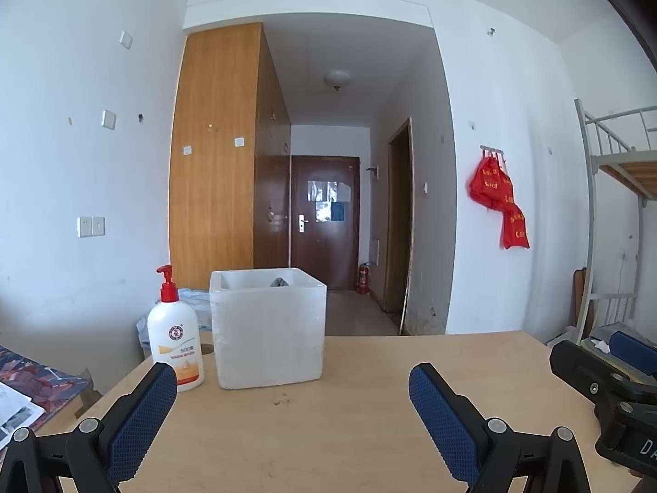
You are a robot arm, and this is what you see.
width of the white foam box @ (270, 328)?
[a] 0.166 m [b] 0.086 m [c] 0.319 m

[a] 0.166 m

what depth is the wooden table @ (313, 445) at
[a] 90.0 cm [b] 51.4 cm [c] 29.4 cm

[c] 29.4 cm

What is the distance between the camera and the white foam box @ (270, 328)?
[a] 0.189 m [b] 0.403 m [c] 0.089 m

[b] 0.403 m

